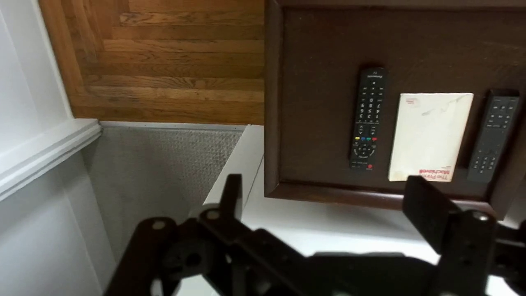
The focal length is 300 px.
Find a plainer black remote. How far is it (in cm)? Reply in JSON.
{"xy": [494, 135], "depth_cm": 54.9}
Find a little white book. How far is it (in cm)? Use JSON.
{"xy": [431, 135], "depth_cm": 58.3}
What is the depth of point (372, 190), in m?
0.671
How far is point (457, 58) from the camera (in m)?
0.523
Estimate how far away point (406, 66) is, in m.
0.544
